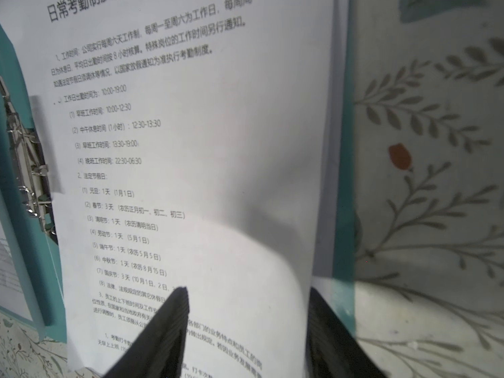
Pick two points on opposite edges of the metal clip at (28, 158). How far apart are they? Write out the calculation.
Actual size ≈ 2.1 cm
Endpoints: (12, 162), (42, 155)
Apparent size = √((42 − 12)² + (162 − 155)²) = 31 px
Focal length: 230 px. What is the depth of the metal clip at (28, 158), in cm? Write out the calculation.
Distance = focal length × actual size / apparent size = 230 × 2.1 / 31 = 15.6 cm
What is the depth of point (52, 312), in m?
0.228
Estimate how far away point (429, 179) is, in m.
0.083
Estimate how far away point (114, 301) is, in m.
0.172
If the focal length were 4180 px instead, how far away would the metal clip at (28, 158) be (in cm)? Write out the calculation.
Distance = focal length × actual size / apparent size = 4180 × 2.1 / 31 = 283.2 cm
